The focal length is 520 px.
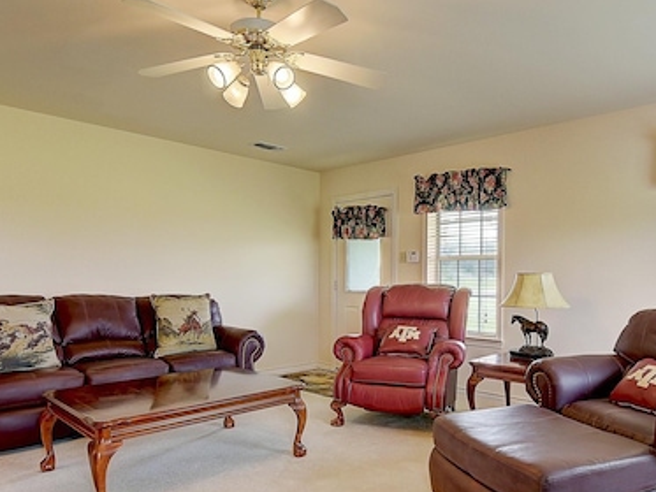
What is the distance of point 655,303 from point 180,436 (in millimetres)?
3572

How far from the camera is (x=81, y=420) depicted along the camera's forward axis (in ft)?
8.57

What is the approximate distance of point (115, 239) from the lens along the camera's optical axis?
4.97 m

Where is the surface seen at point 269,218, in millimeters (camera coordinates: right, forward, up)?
(-643, 6101, 294)

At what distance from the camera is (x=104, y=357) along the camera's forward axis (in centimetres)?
415

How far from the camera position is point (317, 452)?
3254mm

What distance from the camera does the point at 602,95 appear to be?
11.7 feet

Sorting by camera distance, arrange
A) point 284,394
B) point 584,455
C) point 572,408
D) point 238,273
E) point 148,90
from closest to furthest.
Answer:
point 584,455 < point 572,408 < point 284,394 < point 148,90 < point 238,273

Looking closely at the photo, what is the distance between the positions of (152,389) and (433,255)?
10.1 feet

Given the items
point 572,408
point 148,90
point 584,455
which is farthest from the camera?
point 148,90

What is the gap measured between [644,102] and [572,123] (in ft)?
1.89

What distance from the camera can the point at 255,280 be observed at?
5.93 meters

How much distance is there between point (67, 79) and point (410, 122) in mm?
2499

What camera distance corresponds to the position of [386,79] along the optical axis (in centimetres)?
342

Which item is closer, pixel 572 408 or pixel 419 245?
pixel 572 408

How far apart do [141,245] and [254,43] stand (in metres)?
3.11

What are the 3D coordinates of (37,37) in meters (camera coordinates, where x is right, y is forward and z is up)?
(-1.56, 3.08, 1.12)

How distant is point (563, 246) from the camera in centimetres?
412

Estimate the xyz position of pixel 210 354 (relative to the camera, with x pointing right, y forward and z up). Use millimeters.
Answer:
(-969, 4387, -921)

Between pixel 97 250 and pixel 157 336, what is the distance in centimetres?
101

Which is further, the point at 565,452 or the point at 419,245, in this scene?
the point at 419,245

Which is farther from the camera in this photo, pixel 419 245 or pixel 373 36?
pixel 419 245

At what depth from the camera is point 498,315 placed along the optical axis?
15.2 feet
